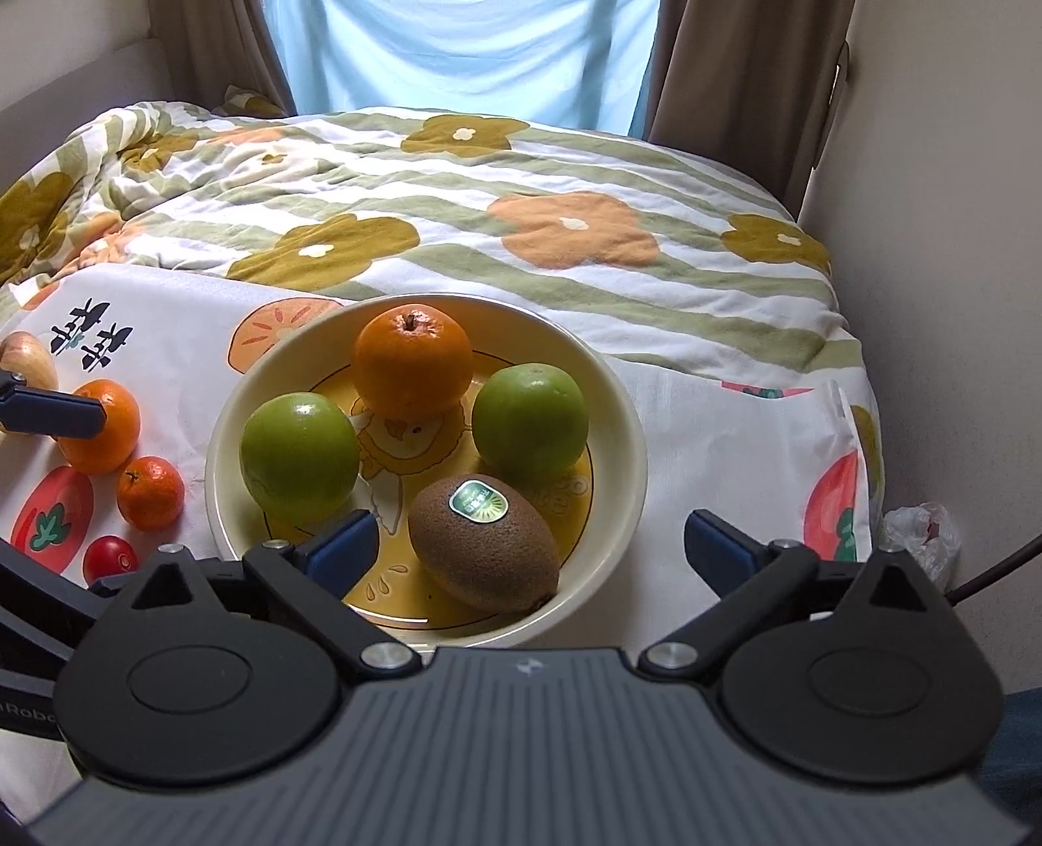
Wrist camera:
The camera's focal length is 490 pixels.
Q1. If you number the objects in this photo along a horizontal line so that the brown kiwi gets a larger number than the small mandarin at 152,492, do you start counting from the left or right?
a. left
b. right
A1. a.

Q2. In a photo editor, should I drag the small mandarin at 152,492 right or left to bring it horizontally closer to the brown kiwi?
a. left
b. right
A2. b.

